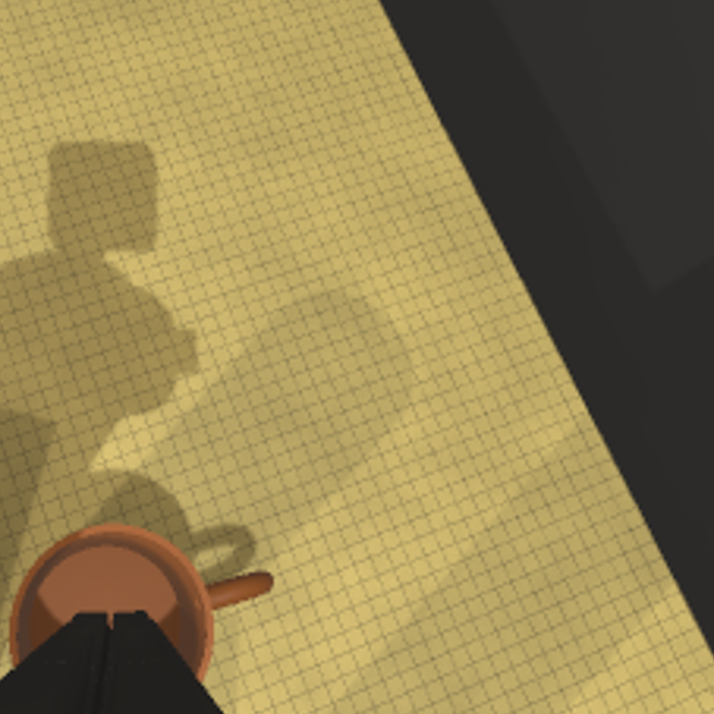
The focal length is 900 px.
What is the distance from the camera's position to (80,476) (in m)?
0.464

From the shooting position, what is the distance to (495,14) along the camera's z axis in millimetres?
726

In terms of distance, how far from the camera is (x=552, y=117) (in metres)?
0.714

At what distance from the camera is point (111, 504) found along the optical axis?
46.5cm

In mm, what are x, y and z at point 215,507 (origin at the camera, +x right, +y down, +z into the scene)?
(-77, 81, 481)

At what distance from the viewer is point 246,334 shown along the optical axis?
51.2cm

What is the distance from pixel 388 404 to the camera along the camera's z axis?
52.6 centimetres

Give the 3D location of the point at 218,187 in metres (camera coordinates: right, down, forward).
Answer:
(-0.083, -0.101, 0.531)

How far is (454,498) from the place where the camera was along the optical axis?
1.713 feet

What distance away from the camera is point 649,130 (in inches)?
25.04
